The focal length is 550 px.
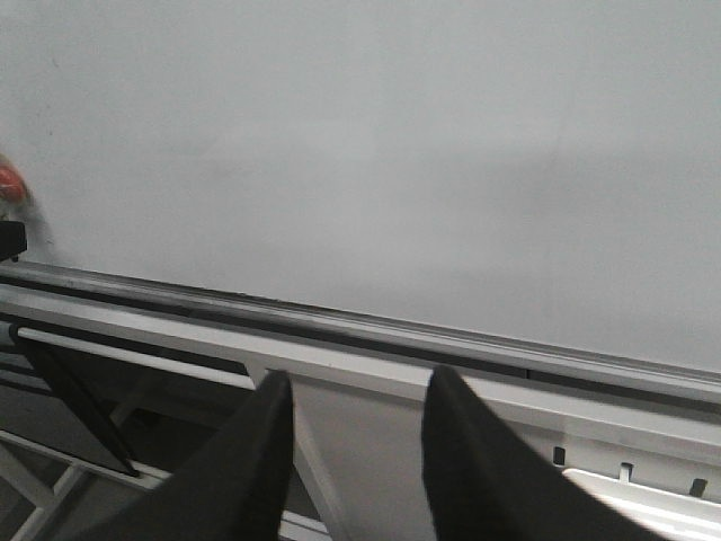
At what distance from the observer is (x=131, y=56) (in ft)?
0.874

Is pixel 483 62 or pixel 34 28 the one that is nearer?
pixel 483 62

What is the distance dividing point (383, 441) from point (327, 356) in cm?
11.2

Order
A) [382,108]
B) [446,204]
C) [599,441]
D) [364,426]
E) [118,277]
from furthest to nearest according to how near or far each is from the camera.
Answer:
[364,426] → [118,277] → [599,441] → [446,204] → [382,108]

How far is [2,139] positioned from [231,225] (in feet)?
0.528

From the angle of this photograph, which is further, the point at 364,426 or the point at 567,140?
the point at 364,426

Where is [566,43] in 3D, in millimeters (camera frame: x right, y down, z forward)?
(70, -74, 192)

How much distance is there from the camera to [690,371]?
10.56 inches

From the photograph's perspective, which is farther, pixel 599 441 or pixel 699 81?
pixel 599 441

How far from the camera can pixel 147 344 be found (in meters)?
0.491

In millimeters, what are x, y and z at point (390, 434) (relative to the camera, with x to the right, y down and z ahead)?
(20, 139, 437)

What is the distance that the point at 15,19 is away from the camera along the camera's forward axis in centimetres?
27.7

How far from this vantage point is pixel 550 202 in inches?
9.25

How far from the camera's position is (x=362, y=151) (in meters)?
0.253

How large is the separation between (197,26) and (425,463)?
20.9 centimetres

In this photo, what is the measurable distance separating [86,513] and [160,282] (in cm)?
109.8

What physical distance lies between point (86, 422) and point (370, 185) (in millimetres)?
578

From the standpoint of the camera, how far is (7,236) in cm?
36.9

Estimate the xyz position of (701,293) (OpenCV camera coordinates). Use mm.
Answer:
(144, 15, 238)

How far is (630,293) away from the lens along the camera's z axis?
0.250 metres

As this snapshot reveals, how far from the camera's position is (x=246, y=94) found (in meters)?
0.256

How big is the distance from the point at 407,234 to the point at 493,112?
0.081m

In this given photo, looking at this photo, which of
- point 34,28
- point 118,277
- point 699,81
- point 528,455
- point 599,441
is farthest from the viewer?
point 118,277
